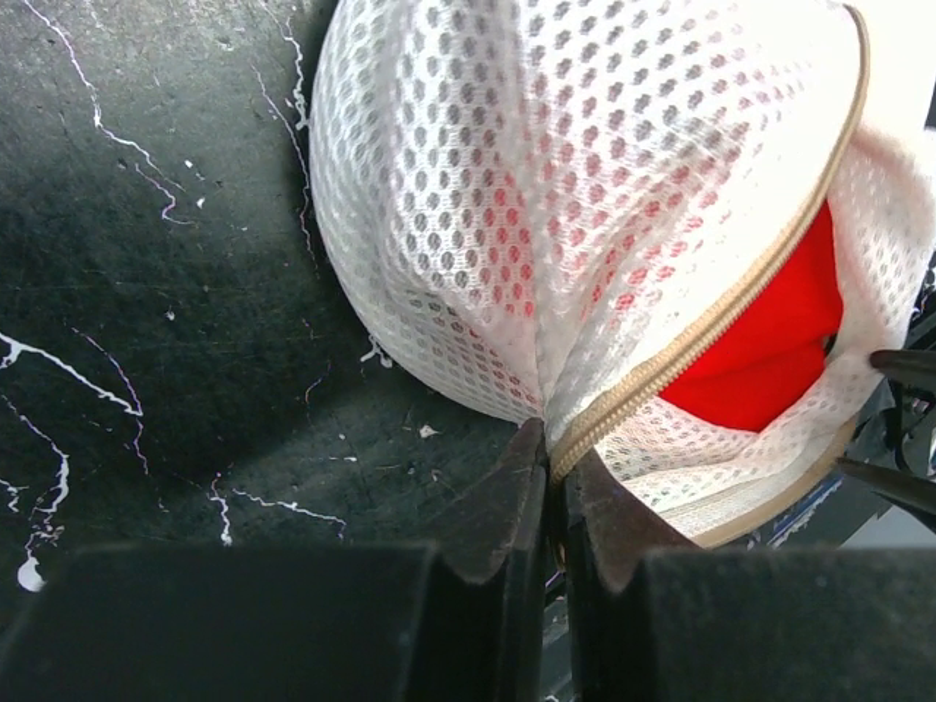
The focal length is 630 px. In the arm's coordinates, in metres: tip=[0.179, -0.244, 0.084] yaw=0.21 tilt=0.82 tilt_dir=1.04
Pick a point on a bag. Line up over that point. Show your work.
Bag: pixel (585, 157)
Going straight down, the gripper lands at: (429, 358)
Offset right in the picture ≈ -0.007 m, ignoring height (the point only appears right of the landing spot because of the viewpoint)
Offset up in the picture ≈ 0.062 m
Picture right, in the arm's axes = (cos(yaw), sin(yaw)) = (cos(0.21), sin(0.21)) = (0.978, 0.208)
Picture up, in the arm's axes = (-sin(yaw), cos(yaw)) = (-0.208, 0.978)
Move = offset right × picture right + offset up × picture up = -0.007 × (0.978, 0.208) + 0.062 × (-0.208, 0.978) = (-0.020, 0.059) m
Goal = tip + move = (0.179, -0.244) + (-0.020, 0.059) = (0.159, -0.185) m
Length of the move = √((-0.020)² + 0.059²) = 0.062 m
Lined up before moving (within 0.02 m)? 0.062 ≥ 0.02, so no
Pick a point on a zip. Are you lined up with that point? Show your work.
Zip: pixel (654, 373)
Going straight down, the gripper lands at: (429, 358)
Offset right in the picture ≈ -0.006 m, ignoring height (the point only appears right of the landing spot because of the viewpoint)
Offset up in the picture ≈ 0.027 m, ignoring height (the point only appears below the landing spot because of the viewpoint)
Picture right, in the arm's axes = (cos(yaw), sin(yaw)) = (cos(0.21), sin(0.21)) = (0.978, 0.208)
Picture up, in the arm's axes = (-sin(yaw), cos(yaw)) = (-0.208, 0.978)
Move = offset right × picture right + offset up × picture up = -0.006 × (0.978, 0.208) + 0.027 × (-0.208, 0.978) = (-0.011, 0.025) m
Goal = tip + move = (0.179, -0.244) + (-0.011, 0.025) = (0.168, -0.219) m
Length of the move = √((-0.011)² + 0.025²) = 0.027 m
Lined up (within 0.02 m)? 0.027 ≥ 0.02, so no
